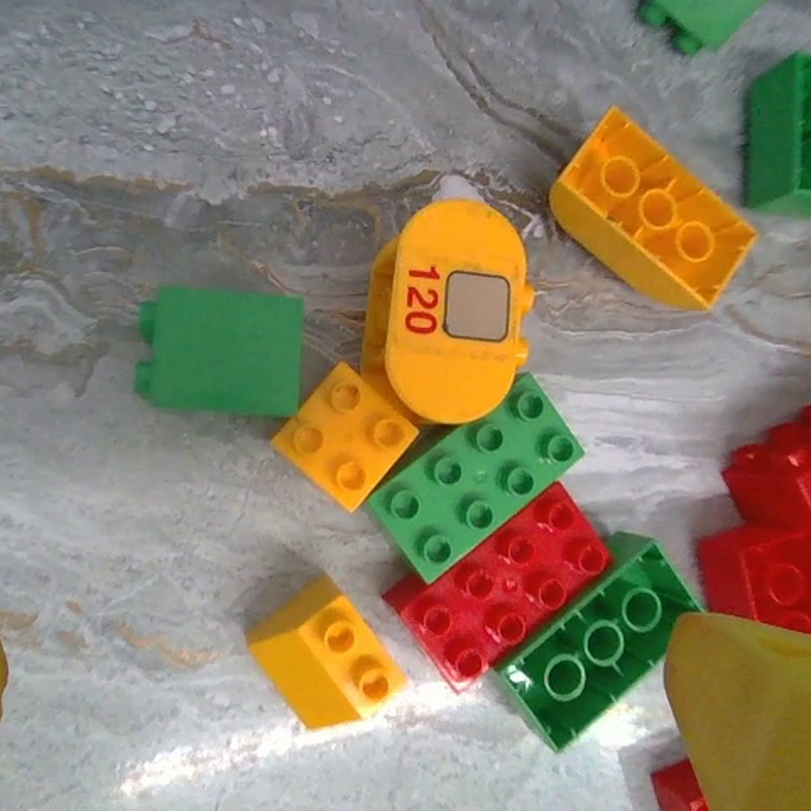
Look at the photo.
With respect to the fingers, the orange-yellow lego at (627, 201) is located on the right.
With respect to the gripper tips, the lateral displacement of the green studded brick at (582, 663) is 7.7 cm right.
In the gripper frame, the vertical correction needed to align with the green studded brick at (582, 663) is 8.5 cm down.
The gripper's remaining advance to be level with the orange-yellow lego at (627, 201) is 15.0 cm.
